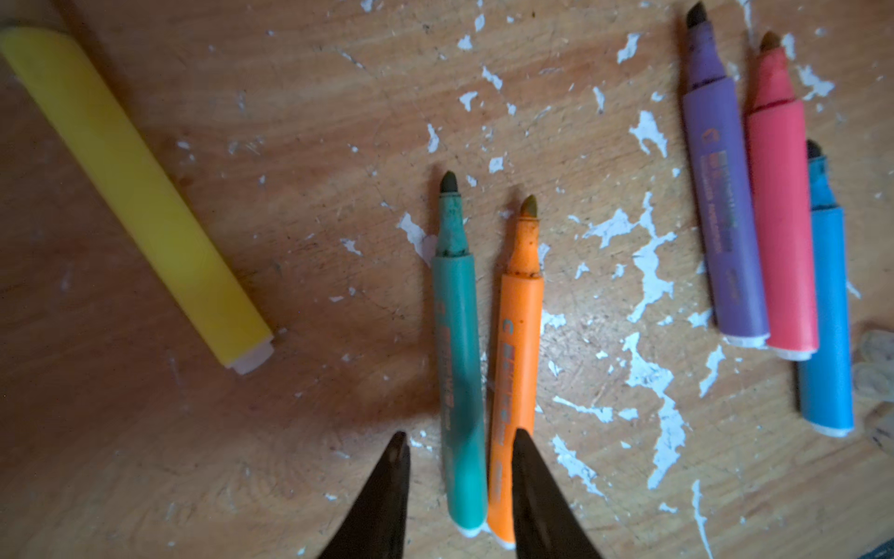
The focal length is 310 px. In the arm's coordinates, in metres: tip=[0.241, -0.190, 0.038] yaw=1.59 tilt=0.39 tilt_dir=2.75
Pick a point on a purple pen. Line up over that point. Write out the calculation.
Purple pen: pixel (712, 119)
Spot straight below the gripper: (443, 416)
Gap right in the picture ≈ 0.098 m
Gap up in the picture ≈ 0.099 m
Picture right, in the arm's axes = (cos(yaw), sin(yaw)) = (cos(1.59), sin(1.59)) = (-0.019, 1.000)
Picture up, in the arm's axes = (-sin(yaw), cos(yaw)) = (-1.000, -0.019)
Move = gap right × picture right + gap up × picture up = 0.098 × (-0.019, 1.000) + 0.099 × (-1.000, -0.019) = (-0.101, 0.096) m
Goal = tip + move = (0.241, -0.190) + (-0.101, 0.096) = (0.140, -0.094) m
Length of the move = √((-0.101)² + 0.096²) = 0.139 m
Lined up to begin with (within 0.02 m)? 0.139 ≥ 0.02, so no
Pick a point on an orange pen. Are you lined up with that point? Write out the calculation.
Orange pen: pixel (523, 278)
Spot straight below the gripper: (443, 416)
Gap right in the picture ≈ 0.028 m
Gap up in the picture ≈ 0.046 m
Picture right, in the arm's axes = (cos(yaw), sin(yaw)) = (cos(1.59), sin(1.59)) = (-0.019, 1.000)
Picture up, in the arm's axes = (-sin(yaw), cos(yaw)) = (-1.000, -0.019)
Move = gap right × picture right + gap up × picture up = 0.028 × (-0.019, 1.000) + 0.046 × (-1.000, -0.019) = (-0.047, 0.027) m
Goal = tip + move = (0.241, -0.190) + (-0.047, 0.027) = (0.194, -0.163) m
Length of the move = √((-0.047)² + 0.027²) = 0.054 m
Lined up (within 0.02 m)? 0.054 ≥ 0.02, so no
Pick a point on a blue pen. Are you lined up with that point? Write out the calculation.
Blue pen: pixel (824, 373)
Spot straight below the gripper: (443, 416)
Gap right in the picture ≈ 0.168 m
Gap up in the picture ≈ 0.003 m
Picture right, in the arm's axes = (cos(yaw), sin(yaw)) = (cos(1.59), sin(1.59)) = (-0.019, 1.000)
Picture up, in the arm's axes = (-sin(yaw), cos(yaw)) = (-1.000, -0.019)
Move = gap right × picture right + gap up × picture up = 0.168 × (-0.019, 1.000) + 0.003 × (-1.000, -0.019) = (-0.006, 0.168) m
Goal = tip + move = (0.241, -0.190) + (-0.006, 0.168) = (0.235, -0.022) m
Length of the move = √((-0.006)² + 0.168²) = 0.168 m
Lined up (within 0.02 m)? 0.168 ≥ 0.02, so no
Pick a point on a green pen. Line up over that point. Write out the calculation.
Green pen: pixel (451, 262)
Spot straight below the gripper: (443, 416)
Gap right in the picture ≈ 0.003 m
Gap up in the picture ≈ 0.052 m
Picture right, in the arm's axes = (cos(yaw), sin(yaw)) = (cos(1.59), sin(1.59)) = (-0.019, 1.000)
Picture up, in the arm's axes = (-sin(yaw), cos(yaw)) = (-1.000, -0.019)
Move = gap right × picture right + gap up × picture up = 0.003 × (-0.019, 1.000) + 0.052 × (-1.000, -0.019) = (-0.052, 0.002) m
Goal = tip + move = (0.241, -0.190) + (-0.052, 0.002) = (0.189, -0.188) m
Length of the move = √((-0.052)² + 0.002²) = 0.052 m
Lined up to begin with (within 0.02 m)? 0.052 ≥ 0.02, so no
